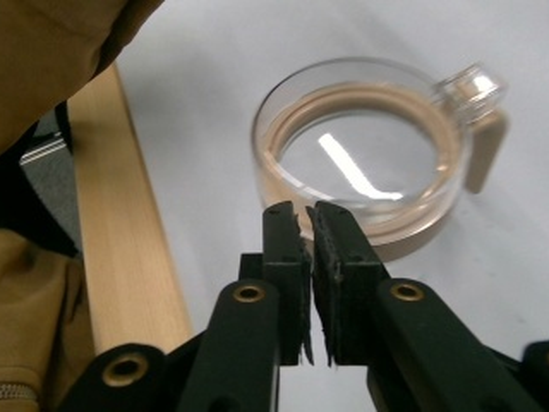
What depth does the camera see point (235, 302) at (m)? roughly 0.064 meters
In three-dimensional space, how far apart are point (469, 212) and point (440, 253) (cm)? roughly 3.4 centimeters
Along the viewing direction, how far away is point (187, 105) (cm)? roughly 31.4 centimeters
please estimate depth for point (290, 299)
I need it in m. roughly 0.074 meters
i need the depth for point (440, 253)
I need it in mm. roughly 217 millimeters
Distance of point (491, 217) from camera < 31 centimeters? yes
